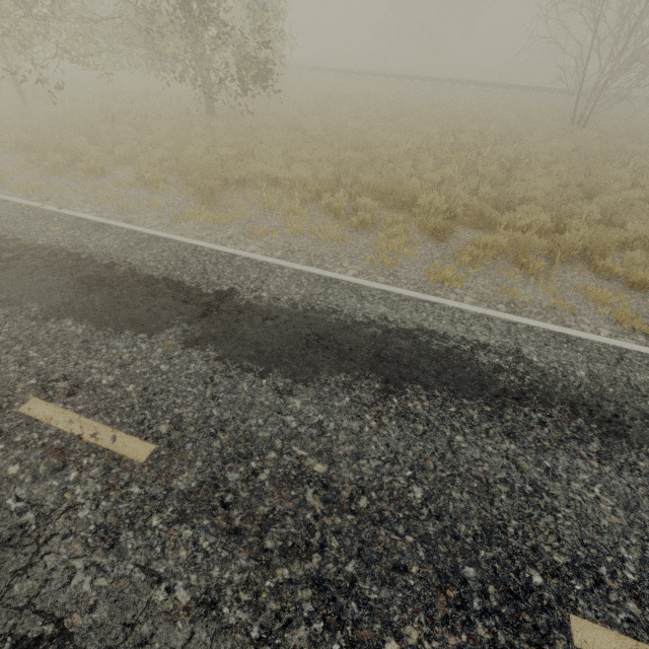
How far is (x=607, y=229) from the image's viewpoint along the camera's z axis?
23.9 feet

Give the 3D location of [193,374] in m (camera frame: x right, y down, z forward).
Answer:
(-1.48, 0.57, 3.65)

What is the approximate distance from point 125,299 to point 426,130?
1317 centimetres

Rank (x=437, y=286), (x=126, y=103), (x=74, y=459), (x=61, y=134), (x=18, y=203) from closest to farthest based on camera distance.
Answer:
(x=74, y=459), (x=437, y=286), (x=18, y=203), (x=61, y=134), (x=126, y=103)

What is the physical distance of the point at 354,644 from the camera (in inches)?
83.4

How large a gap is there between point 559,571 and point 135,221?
27.0ft

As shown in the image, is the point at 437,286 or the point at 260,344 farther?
the point at 437,286

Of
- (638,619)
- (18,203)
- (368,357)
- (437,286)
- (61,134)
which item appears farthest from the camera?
(61,134)

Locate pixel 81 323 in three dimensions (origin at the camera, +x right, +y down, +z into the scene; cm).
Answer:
(-311, -1, 416)

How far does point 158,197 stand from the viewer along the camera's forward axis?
25.7 feet

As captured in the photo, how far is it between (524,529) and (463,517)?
49 centimetres

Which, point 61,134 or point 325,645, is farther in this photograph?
point 61,134

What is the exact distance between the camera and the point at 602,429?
11.3 feet

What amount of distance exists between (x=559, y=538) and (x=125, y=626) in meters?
3.26

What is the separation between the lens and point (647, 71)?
12891 mm

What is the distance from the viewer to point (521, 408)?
358 centimetres

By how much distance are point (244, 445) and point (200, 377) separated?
1.01 m

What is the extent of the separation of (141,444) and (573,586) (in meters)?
3.69

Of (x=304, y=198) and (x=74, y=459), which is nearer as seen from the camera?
(x=74, y=459)

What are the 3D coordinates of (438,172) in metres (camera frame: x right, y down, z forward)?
(3.36, -4.46, 9.55)

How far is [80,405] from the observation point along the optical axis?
3.29 meters

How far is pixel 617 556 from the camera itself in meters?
2.56

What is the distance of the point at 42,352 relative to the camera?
3.77m
